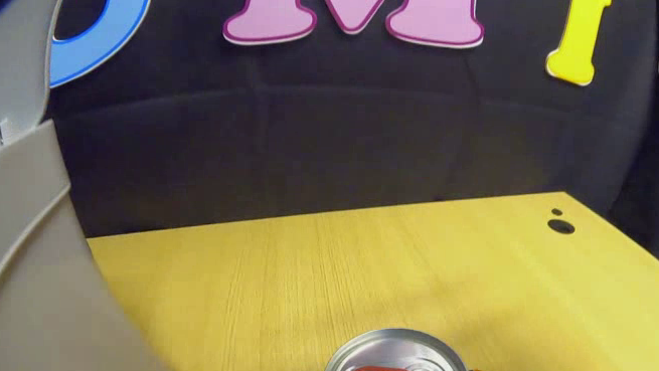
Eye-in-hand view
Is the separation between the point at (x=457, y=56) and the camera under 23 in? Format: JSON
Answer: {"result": true}
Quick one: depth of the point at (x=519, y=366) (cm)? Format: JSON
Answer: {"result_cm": 25.1}
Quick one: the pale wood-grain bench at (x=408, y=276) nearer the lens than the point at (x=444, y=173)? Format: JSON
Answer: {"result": true}
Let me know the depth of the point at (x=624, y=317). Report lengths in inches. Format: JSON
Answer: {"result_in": 10.7}
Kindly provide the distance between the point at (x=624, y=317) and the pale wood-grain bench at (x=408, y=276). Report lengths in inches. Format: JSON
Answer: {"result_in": 13.3}
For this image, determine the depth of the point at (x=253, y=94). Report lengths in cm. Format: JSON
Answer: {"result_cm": 44.1}
